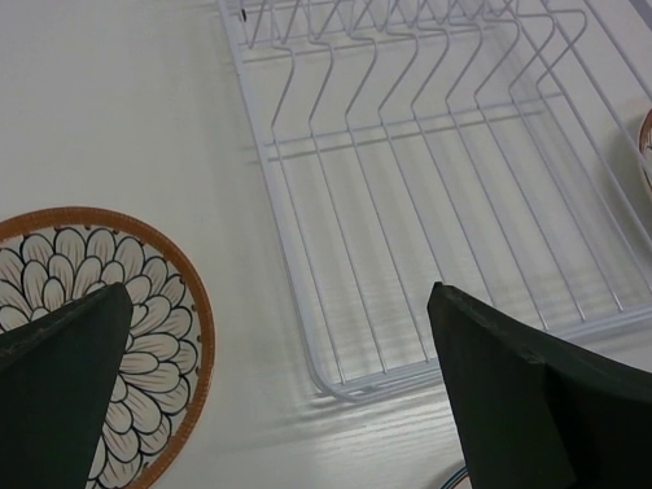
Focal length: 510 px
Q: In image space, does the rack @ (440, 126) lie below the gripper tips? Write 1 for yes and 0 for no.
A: 0.
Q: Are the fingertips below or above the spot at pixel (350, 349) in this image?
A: Above.
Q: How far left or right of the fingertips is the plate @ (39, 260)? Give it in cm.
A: Left by 17.8 centimetres.
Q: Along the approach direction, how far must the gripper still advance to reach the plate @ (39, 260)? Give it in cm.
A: 13.8 centimetres.
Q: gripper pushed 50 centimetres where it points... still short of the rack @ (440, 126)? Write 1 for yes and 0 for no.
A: 0
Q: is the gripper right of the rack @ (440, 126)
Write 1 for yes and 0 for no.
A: 0
